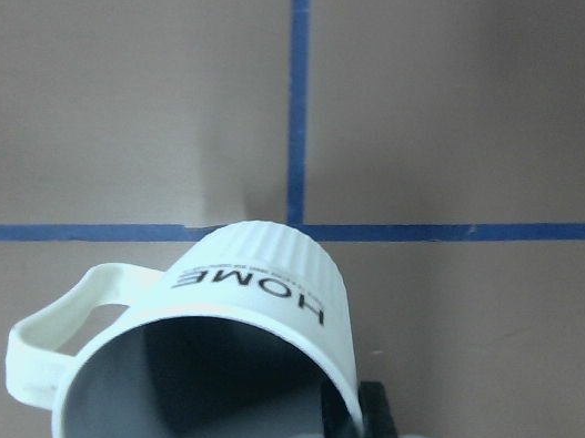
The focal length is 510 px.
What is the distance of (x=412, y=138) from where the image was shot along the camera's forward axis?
0.923ft

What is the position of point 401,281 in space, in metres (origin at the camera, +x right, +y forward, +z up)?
(0.063, 0.296, -0.036)

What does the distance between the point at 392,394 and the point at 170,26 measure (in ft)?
0.808

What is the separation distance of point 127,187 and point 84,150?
0.031 metres

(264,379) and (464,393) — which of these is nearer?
(264,379)

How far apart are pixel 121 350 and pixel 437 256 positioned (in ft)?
0.608

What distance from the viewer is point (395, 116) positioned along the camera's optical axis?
0.919 feet

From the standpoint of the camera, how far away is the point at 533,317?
0.968ft

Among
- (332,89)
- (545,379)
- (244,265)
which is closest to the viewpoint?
(244,265)

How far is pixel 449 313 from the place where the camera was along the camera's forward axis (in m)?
0.298

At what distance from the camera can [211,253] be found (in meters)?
0.173

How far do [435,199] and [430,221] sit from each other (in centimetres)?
1.3

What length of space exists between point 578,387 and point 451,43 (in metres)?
0.215

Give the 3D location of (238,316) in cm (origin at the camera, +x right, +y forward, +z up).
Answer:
(-1.4, 13.1, -2.5)

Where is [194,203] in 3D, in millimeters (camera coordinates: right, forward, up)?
(-55, 296, 9)

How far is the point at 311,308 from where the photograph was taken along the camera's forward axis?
0.489 ft

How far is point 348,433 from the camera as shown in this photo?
12.5 centimetres

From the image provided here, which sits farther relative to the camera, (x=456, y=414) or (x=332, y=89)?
(x=456, y=414)

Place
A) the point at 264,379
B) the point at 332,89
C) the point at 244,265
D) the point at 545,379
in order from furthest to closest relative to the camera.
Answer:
the point at 545,379 → the point at 332,89 → the point at 264,379 → the point at 244,265

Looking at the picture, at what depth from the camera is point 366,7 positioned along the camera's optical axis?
27.1 cm

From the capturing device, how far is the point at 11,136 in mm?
296

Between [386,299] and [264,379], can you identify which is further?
[386,299]

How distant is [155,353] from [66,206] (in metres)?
0.139
